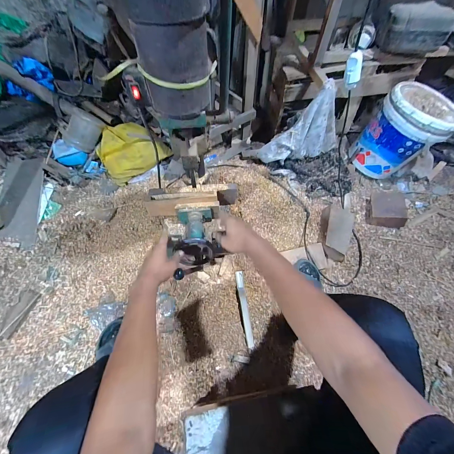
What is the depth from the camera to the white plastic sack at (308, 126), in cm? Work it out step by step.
Edges: (334, 81), (258, 159)
True size across the line of sight ≈ 45.7 cm
Apparent size = sqrt((334 - 258)^2 + (159 - 81)^2) = 109 px
Focal length ≈ 230 px
Depth = focal length * true size / apparent size = 230 * 45.7 / 109 = 96.4 cm
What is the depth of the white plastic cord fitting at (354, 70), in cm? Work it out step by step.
Edges: (356, 51), (350, 90)
True size across the line of sight ≈ 10.9 cm
Apparent size = sqrt((356 - 350)^2 + (90 - 51)^2) = 39 px
Depth = focal length * true size / apparent size = 230 * 10.9 / 39 = 64.3 cm
